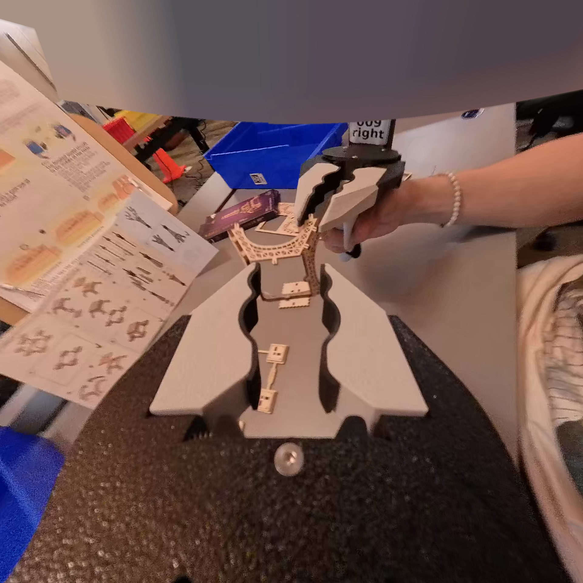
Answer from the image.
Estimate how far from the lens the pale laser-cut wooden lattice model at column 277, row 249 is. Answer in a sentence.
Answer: The distance between the camera and the pale laser-cut wooden lattice model at column 277, row 249 comes out to 162 millimetres.
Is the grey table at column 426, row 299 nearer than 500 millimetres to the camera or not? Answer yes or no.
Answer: yes
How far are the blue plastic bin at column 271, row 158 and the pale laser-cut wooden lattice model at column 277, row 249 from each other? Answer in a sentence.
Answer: The blue plastic bin at column 271, row 158 and the pale laser-cut wooden lattice model at column 277, row 249 sit about 426 millimetres from each other.
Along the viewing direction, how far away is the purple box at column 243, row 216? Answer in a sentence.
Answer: The range from the camera to the purple box at column 243, row 216 is 538 millimetres.
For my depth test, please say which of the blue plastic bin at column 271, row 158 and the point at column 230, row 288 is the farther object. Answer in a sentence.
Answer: Looking at the blue plastic bin at column 271, row 158 and the point at column 230, row 288, the one further back is the blue plastic bin at column 271, row 158.
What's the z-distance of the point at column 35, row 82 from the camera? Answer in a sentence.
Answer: The point at column 35, row 82 appears at a camera distance of 4857 millimetres.
